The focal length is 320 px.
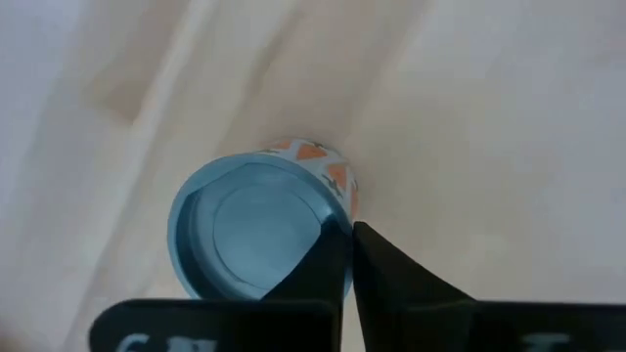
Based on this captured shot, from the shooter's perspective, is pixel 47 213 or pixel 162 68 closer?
pixel 162 68

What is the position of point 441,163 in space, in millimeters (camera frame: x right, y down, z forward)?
(59, -7, 149)

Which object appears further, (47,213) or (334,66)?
(47,213)

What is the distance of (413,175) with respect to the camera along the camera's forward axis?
151mm

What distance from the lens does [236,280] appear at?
0.113 meters

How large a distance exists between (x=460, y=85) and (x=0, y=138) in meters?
0.238

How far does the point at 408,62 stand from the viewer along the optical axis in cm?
14.2

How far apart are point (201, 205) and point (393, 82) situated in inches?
3.87

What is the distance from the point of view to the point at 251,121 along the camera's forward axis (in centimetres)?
15.4

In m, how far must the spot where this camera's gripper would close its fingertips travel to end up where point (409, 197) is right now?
0.057

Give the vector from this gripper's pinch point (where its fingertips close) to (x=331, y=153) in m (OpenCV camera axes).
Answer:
(-0.003, -0.031, 0.032)

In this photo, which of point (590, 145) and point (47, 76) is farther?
point (47, 76)

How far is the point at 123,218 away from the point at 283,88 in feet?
0.369

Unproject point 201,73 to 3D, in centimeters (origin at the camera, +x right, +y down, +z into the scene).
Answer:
(-5.5, -5.1, 15.2)

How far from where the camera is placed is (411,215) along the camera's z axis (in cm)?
15.5

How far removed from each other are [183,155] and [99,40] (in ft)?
0.226

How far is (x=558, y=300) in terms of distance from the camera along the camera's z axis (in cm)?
15.6

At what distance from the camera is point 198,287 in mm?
111

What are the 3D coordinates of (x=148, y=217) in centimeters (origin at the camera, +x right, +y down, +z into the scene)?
(-9.1, 2.0, 17.0)

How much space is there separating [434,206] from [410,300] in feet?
0.339

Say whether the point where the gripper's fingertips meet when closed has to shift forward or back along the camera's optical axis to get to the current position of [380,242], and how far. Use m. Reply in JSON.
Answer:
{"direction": "back", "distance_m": 0.022}

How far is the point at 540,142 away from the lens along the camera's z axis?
14.2 cm

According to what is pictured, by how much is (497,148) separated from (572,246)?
0.061 meters

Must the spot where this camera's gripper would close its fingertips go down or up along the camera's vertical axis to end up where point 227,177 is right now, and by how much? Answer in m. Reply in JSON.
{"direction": "up", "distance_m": 0.020}

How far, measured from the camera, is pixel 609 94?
0.444 ft
